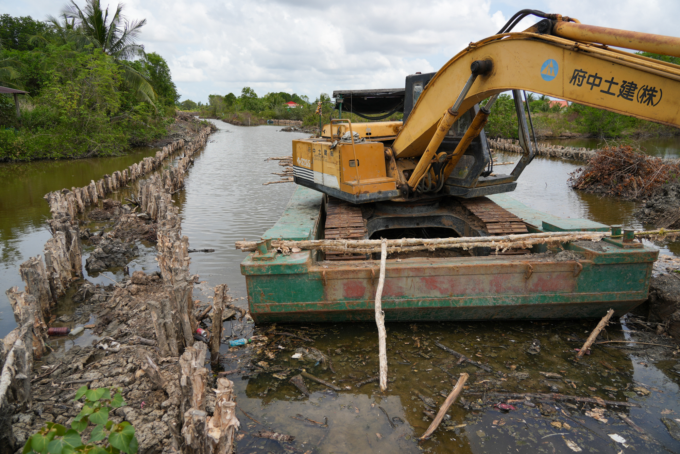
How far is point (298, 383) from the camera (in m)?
4.24
